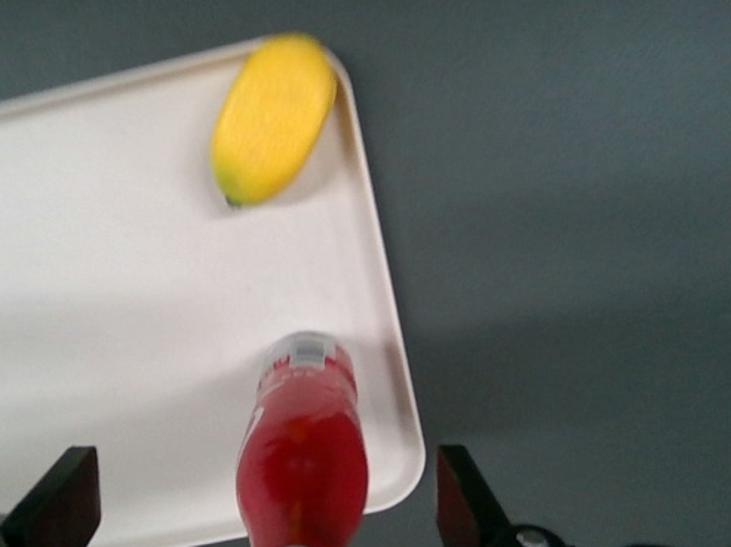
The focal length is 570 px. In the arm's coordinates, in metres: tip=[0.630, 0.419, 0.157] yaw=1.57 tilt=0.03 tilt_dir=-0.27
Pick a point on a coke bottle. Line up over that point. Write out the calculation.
Coke bottle: pixel (303, 452)
Spot straight below the gripper: (284, 305)
Error right in the image ≈ 0.011 m
Error up in the image ≈ -0.020 m
Image right, in the arm's axes = (cos(yaw), sin(yaw)) = (cos(1.57), sin(1.57)) = (0.001, 1.000)
Image up, in the arm's axes = (-sin(yaw), cos(yaw)) = (-1.000, 0.001)
Move = error right × image right + error up × image up = 0.011 × (0.001, 1.000) + (-0.020) × (-1.000, 0.001) = (0.020, 0.011) m
Target = tip + move = (0.630, 0.419) + (0.020, 0.011) = (0.650, 0.430) m
Distance to move = √(0.020² + 0.011²) = 0.023 m
Lined up before moving (within 0.02 m)? 0.023 ≥ 0.02, so no
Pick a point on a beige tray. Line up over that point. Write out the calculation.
Beige tray: pixel (40, 274)
Spot straight below the gripper: (284, 305)
Error right in the image ≈ -0.138 m
Error up in the image ≈ 0.021 m
Image right, in the arm's axes = (cos(yaw), sin(yaw)) = (cos(1.57), sin(1.57)) = (0.001, 1.000)
Image up, in the arm's axes = (-sin(yaw), cos(yaw)) = (-1.000, 0.001)
Move = error right × image right + error up × image up = -0.138 × (0.001, 1.000) + 0.021 × (-1.000, 0.001) = (-0.021, -0.138) m
Target = tip + move = (0.630, 0.419) + (-0.021, -0.138) = (0.609, 0.281) m
Distance to move = √((-0.021)² + (-0.138)²) = 0.140 m
Lined up before moving (within 0.02 m)? 0.140 ≥ 0.02, so no
